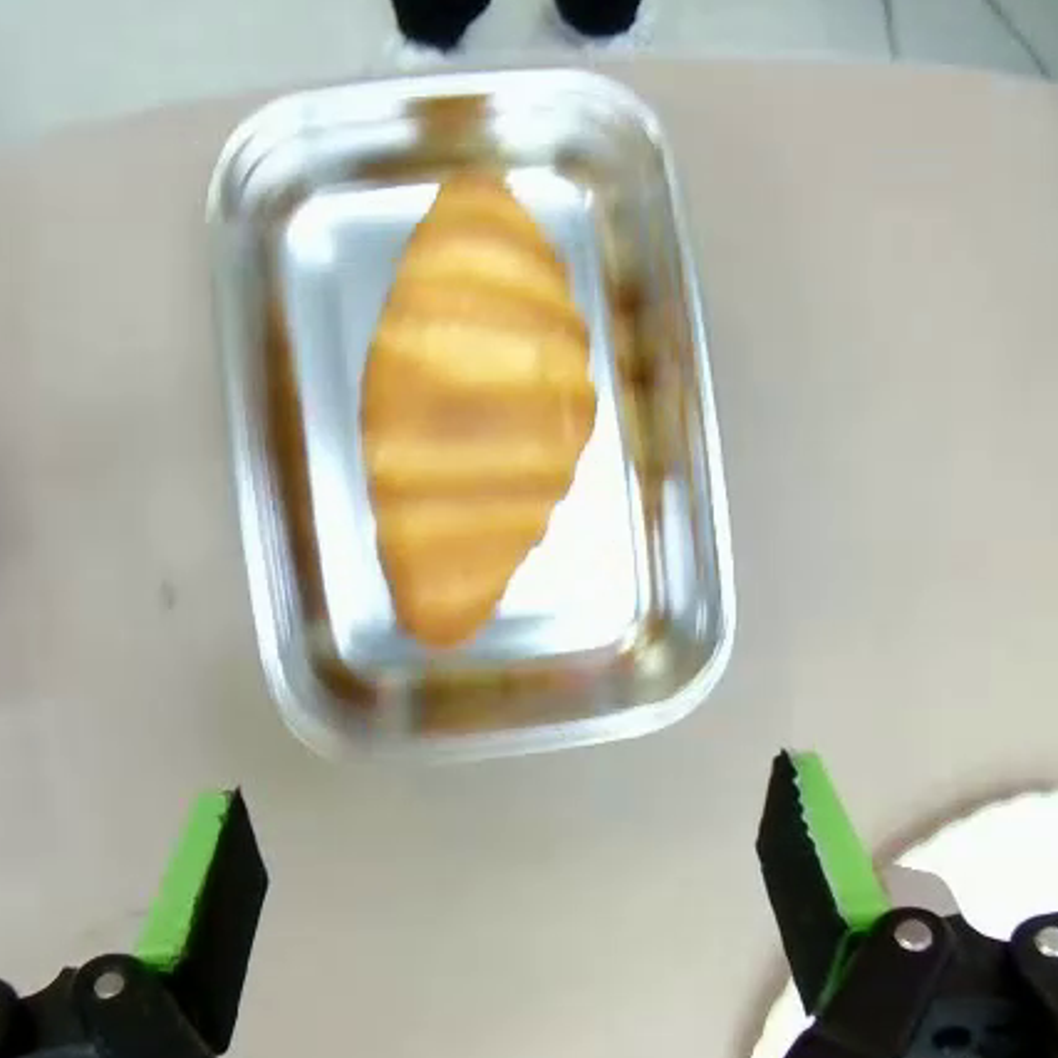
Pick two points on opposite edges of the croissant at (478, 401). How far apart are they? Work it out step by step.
True span ≈ 6.5 cm
Opposite edges: (362, 401), (595, 401)
Span in the image = 595 − 362 = 233 px
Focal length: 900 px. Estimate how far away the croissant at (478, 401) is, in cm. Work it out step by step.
Depth = focal length × true span / span in the image = 900 × 6.5 / 233 = 25.1 cm
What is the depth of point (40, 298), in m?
0.28
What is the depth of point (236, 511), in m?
0.29
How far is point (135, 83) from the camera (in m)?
1.16
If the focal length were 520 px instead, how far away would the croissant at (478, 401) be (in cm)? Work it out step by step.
Depth = focal length × true span / span in the image = 520 × 6.5 / 233 = 14.5 cm
